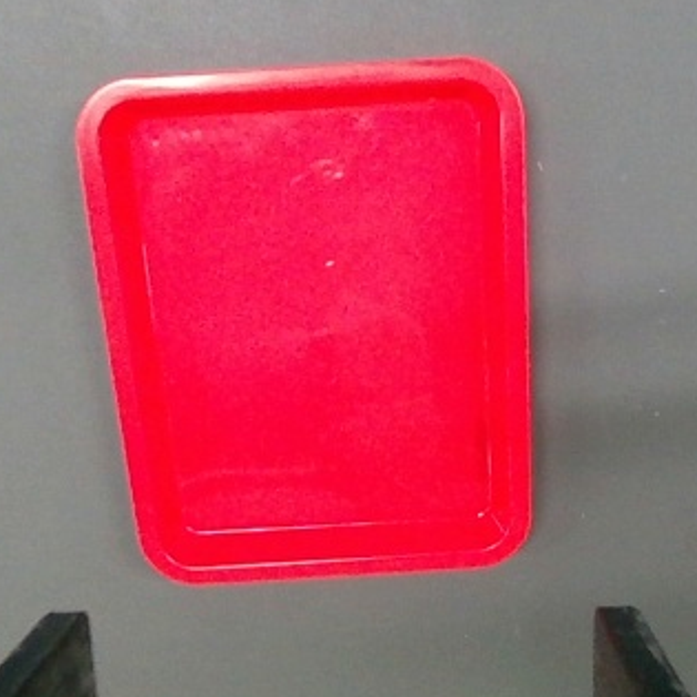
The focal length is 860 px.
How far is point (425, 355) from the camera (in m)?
0.573
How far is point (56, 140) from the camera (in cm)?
53.2
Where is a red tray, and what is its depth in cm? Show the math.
Position in the image: (308, 231)
Edges: (296, 70), (327, 573)
Apparent size = √((327 − 296)² + (573 − 70)²) = 504 px
Real size ≈ 33.0 cm
Distance from the camera = focal length × real size / apparent size = 860 × 33.0 / 504 = 56.3 cm
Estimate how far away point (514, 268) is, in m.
0.543
